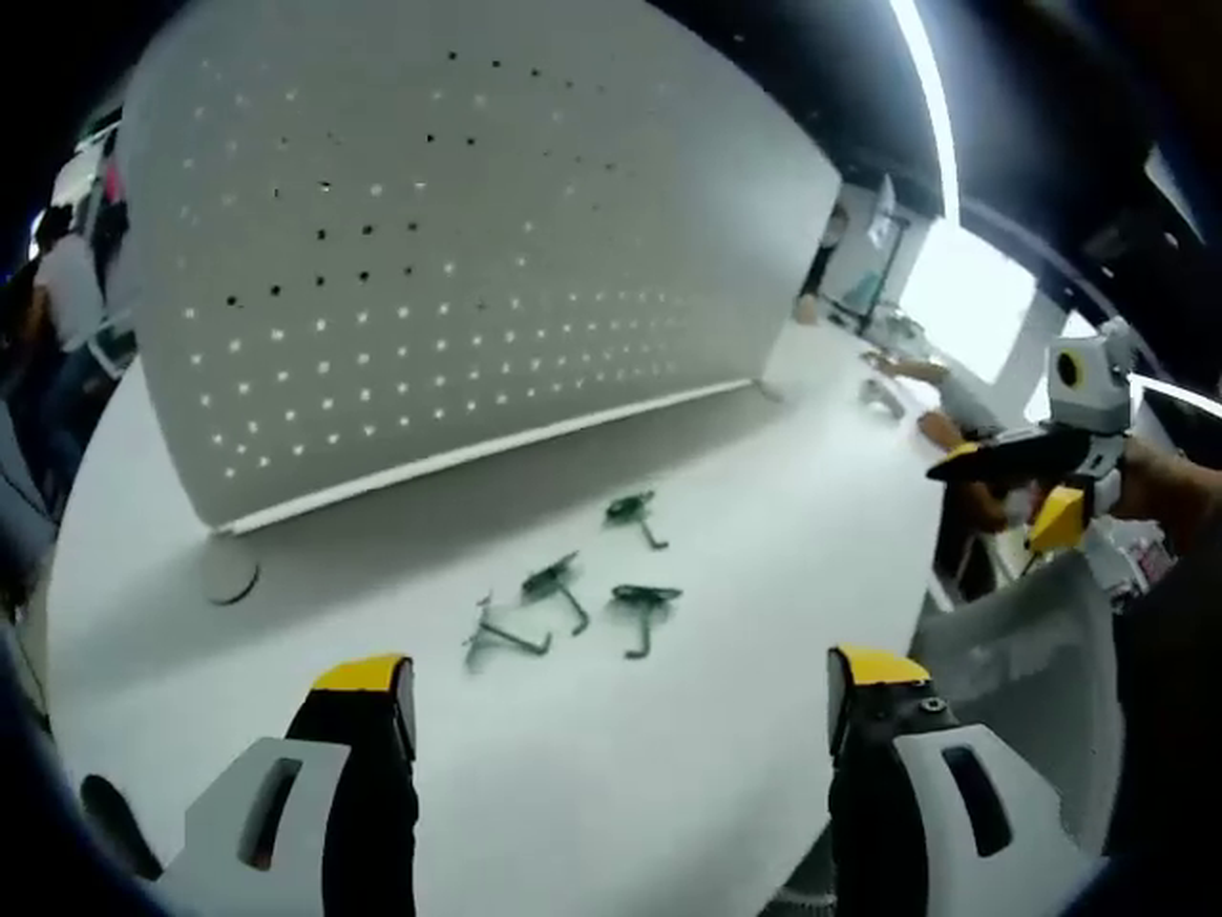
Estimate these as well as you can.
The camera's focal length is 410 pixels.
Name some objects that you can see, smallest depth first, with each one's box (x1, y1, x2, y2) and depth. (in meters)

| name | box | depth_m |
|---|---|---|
| green metal hook | [521, 552, 590, 636] | 0.240 |
| green metal hook | [613, 585, 682, 659] | 0.247 |
| green metal hook | [605, 491, 668, 550] | 0.310 |

